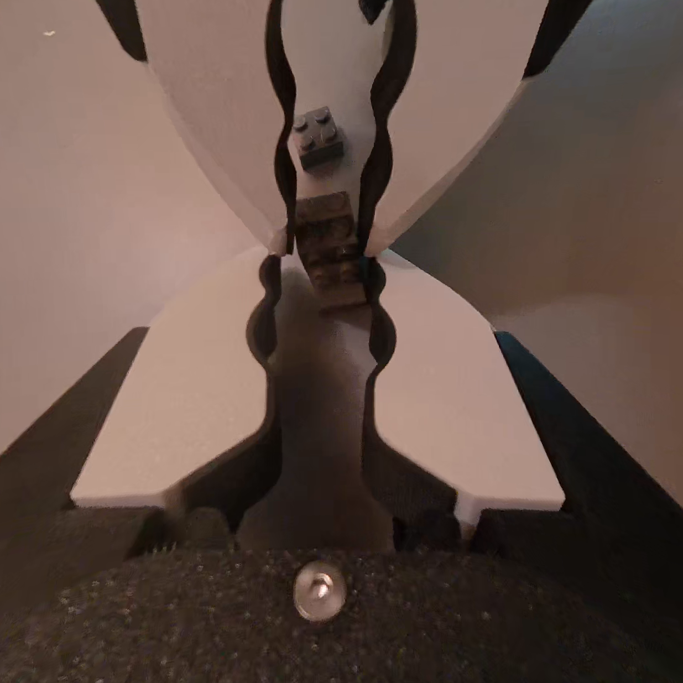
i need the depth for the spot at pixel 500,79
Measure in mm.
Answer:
75 mm.
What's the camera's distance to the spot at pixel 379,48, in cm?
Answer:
16.1 cm.
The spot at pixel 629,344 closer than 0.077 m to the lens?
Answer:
No.
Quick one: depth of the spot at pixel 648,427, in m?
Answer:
0.134 m.
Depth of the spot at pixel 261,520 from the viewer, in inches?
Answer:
5.5 in.
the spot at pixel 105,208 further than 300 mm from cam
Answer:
No.
